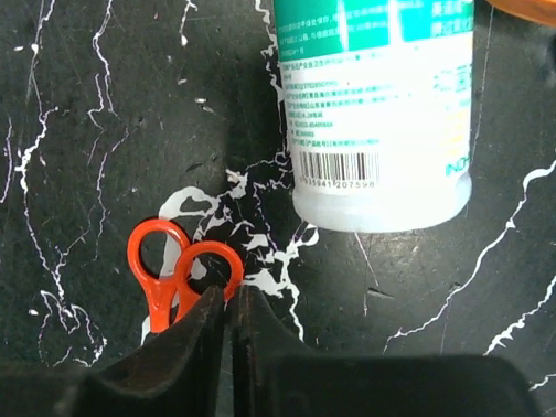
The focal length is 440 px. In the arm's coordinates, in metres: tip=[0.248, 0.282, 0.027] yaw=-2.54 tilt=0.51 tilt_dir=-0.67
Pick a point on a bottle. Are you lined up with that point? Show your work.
Bottle: at (373, 96)
Spot straight below the gripper: (233, 279)
Gap right in the image ≈ 0.036 m
Gap up in the image ≈ 0.067 m
Image right, in the arm's axes = (cos(yaw), sin(yaw)) = (cos(-2.54), sin(-2.54)) = (-0.824, -0.566)
Image up, in the arm's axes = (-sin(yaw), cos(yaw)) = (0.566, -0.824)
Move = gap right × image right + gap up × image up = 0.036 × (-0.824, -0.566) + 0.067 × (0.566, -0.824) = (0.008, -0.076) m
Goal = tip + move = (0.248, 0.282) + (0.008, -0.076) = (0.256, 0.206) m
Distance to move = √(0.008² + (-0.076)²) = 0.076 m
Lined up (within 0.02 m)? 0.076 ≥ 0.02, so no
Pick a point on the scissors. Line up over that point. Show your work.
Scissors: at (172, 270)
Spot straight below the gripper: (233, 279)
Gap right in the image ≈ -0.024 m
Gap up in the image ≈ 0.001 m
Image right, in the arm's axes = (cos(yaw), sin(yaw)) = (cos(-2.54), sin(-2.54)) = (-0.824, -0.566)
Image up, in the arm's axes = (-sin(yaw), cos(yaw)) = (0.566, -0.824)
Move = gap right × image right + gap up × image up = -0.024 × (-0.824, -0.566) + 0.001 × (0.566, -0.824) = (0.020, 0.013) m
Goal = tip + move = (0.248, 0.282) + (0.020, 0.013) = (0.268, 0.295) m
Distance to move = √(0.020² + 0.013²) = 0.024 m
Already lined up (within 0.02 m)? 0.024 ≥ 0.02, so no
